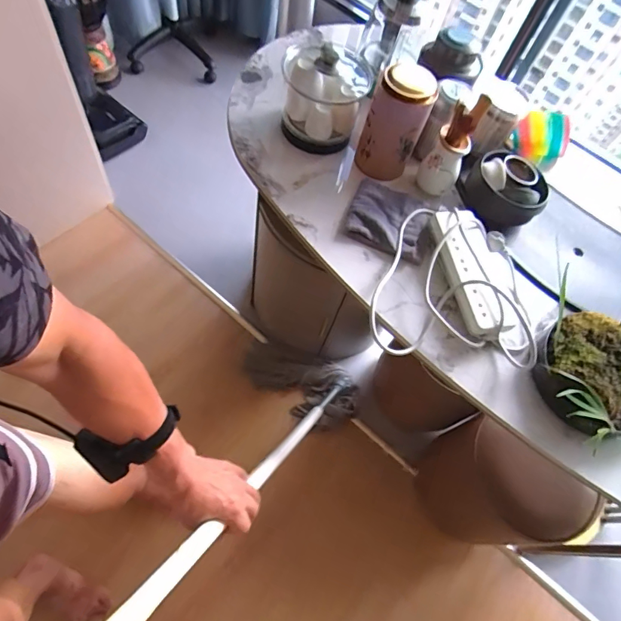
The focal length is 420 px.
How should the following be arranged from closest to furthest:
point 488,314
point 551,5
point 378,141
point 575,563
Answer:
point 488,314, point 378,141, point 575,563, point 551,5

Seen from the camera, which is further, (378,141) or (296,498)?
(296,498)

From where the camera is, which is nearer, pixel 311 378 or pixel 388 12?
pixel 388 12

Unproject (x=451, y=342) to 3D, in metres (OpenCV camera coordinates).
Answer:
(0.222, 0.051, 0.669)

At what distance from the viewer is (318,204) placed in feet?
2.512

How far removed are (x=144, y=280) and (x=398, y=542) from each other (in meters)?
1.132

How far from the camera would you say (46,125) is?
1182 mm

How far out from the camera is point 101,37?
1.573m

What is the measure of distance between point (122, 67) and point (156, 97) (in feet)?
0.567

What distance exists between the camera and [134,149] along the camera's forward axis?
1715 millimetres

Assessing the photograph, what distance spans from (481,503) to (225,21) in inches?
82.38

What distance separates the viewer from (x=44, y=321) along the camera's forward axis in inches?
12.80

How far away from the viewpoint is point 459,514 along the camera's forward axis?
1168 mm

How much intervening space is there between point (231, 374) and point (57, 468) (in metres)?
0.768

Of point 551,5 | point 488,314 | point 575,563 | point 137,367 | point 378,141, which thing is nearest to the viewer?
point 137,367

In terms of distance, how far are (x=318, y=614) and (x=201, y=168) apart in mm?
1576

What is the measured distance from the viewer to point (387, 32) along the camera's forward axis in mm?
939

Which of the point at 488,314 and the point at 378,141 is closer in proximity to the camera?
the point at 488,314

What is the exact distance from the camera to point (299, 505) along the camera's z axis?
4.076 ft

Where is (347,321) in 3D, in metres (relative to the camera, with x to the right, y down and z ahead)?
(0.110, 0.035, 1.259)

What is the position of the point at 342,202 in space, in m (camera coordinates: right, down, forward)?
(0.058, -0.194, 0.772)

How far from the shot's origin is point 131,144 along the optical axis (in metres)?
1.707

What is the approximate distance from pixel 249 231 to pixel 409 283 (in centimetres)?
106.6
